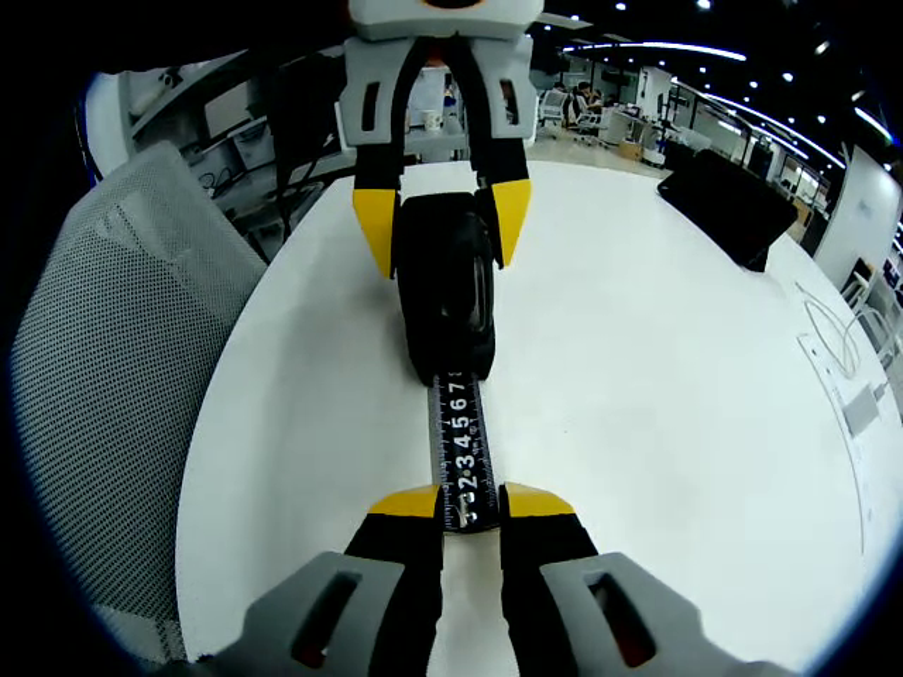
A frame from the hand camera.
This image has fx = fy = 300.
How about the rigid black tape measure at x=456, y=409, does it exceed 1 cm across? yes
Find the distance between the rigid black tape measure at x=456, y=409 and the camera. From the viewpoint of this photo, the rigid black tape measure at x=456, y=409 is 14.3 cm away.
